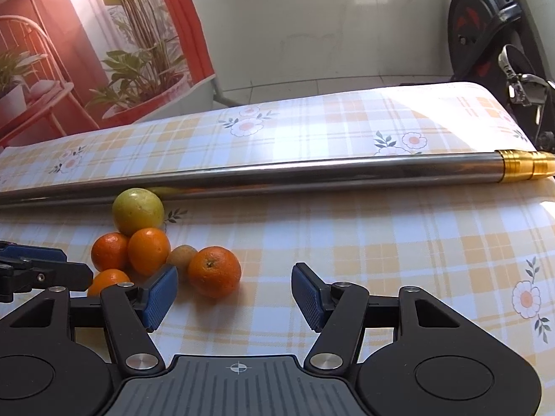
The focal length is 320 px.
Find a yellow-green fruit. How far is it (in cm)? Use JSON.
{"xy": [136, 208], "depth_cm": 25.4}
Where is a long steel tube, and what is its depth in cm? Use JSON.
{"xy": [450, 169], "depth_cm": 21.3}
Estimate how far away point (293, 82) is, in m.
1.313
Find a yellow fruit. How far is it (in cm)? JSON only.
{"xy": [180, 256], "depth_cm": 23.0}
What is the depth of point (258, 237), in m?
0.249
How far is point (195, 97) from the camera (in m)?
1.143
